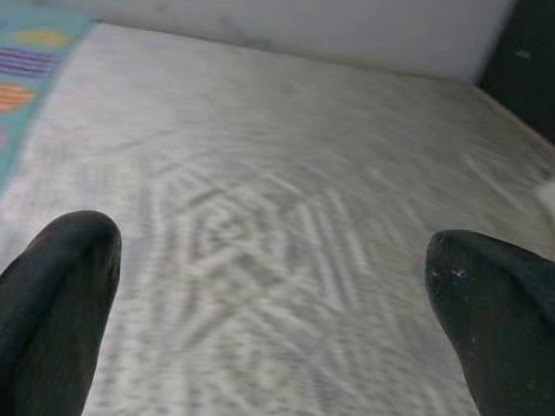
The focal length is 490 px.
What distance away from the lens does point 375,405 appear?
1.668 ft

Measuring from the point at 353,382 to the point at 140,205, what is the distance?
37.7 centimetres

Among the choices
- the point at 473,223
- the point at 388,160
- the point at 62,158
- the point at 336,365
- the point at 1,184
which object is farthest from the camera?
the point at 388,160

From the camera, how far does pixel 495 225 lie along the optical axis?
0.897 meters

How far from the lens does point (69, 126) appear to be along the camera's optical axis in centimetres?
81.8

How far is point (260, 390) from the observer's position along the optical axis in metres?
0.488

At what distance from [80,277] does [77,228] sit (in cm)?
1.2

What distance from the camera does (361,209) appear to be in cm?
82.5

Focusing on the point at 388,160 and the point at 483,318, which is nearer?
the point at 483,318

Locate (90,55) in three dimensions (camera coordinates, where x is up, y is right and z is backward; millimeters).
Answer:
(353, -430, -1088)

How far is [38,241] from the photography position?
0.080 metres

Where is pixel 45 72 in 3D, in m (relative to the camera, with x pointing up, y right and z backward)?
(0.277, -0.474, -0.958)

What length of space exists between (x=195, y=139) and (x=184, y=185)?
0.523ft

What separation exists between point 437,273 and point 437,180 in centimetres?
92.9

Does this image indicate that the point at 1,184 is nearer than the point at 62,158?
Yes

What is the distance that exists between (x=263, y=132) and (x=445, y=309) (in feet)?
2.947

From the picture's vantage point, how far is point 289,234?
2.354 ft

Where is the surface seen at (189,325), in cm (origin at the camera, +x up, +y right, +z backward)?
(-13.2, -9.9, -53.4)

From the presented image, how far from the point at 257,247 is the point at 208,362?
0.210 m

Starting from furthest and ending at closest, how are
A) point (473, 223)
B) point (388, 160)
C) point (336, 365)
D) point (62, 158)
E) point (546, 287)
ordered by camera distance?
1. point (388, 160)
2. point (473, 223)
3. point (62, 158)
4. point (336, 365)
5. point (546, 287)

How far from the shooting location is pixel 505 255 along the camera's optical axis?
0.084 metres

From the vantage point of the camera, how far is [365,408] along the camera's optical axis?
1.649ft

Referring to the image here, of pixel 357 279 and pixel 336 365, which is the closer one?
pixel 336 365
